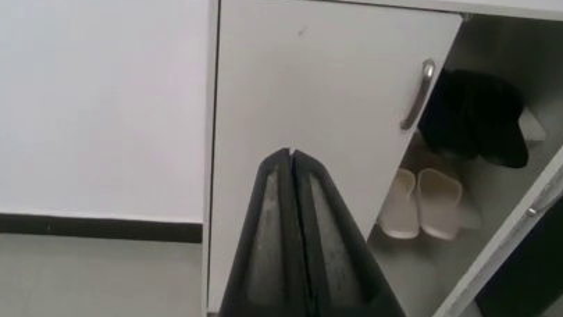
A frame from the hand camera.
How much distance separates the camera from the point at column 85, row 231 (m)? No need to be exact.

approx. 0.81 m

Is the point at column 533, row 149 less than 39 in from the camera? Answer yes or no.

yes

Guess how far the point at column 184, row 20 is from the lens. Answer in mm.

approx. 574 mm

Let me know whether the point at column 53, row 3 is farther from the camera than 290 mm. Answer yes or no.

yes

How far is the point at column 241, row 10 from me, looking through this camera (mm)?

approx. 339 mm

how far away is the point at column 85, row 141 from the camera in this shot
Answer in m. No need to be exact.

approx. 0.69 m

